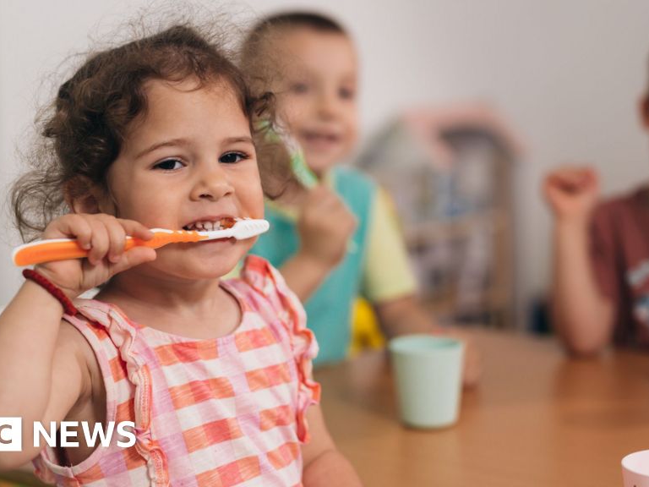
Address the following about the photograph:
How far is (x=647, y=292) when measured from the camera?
143 centimetres

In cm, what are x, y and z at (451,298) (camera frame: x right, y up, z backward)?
(43, -18, -295)

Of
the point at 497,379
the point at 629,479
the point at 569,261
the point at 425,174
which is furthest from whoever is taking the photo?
the point at 425,174

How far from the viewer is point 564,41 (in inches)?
135

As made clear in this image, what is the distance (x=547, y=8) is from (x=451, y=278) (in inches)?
47.9

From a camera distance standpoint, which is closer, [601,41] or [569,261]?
[569,261]

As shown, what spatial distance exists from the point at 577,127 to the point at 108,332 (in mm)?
3006

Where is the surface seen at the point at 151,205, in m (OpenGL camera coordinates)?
(-0.13, 0.03, -0.68)

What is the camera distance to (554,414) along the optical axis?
3.20ft

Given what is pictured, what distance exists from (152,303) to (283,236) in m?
0.63

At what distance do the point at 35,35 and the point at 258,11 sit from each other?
1.27 metres

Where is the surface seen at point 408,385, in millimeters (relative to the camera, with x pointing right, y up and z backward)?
(91, -154, -957)

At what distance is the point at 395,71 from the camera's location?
113 inches

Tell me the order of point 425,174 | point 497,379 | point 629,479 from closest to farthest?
point 629,479 → point 497,379 → point 425,174

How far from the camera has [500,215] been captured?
3.20m

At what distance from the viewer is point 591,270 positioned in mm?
1461

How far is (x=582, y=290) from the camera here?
1386mm

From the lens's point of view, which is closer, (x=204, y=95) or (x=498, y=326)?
(x=204, y=95)

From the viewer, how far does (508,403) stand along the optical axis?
103cm

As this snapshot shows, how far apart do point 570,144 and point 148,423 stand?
3.01 metres

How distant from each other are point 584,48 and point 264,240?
2474 mm

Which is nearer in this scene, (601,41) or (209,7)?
(209,7)

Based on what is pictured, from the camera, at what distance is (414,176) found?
107 inches
